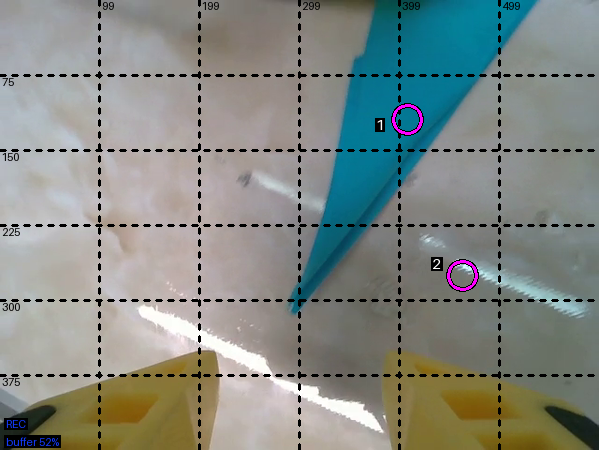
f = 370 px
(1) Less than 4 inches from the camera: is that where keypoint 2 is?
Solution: No
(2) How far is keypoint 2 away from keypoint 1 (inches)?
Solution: 2.2
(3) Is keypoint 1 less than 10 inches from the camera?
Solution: Yes
